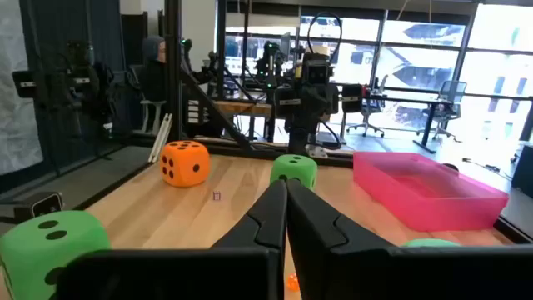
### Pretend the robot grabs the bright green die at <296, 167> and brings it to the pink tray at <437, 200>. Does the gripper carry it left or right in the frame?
Right.

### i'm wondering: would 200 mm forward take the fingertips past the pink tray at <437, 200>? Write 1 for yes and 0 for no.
0

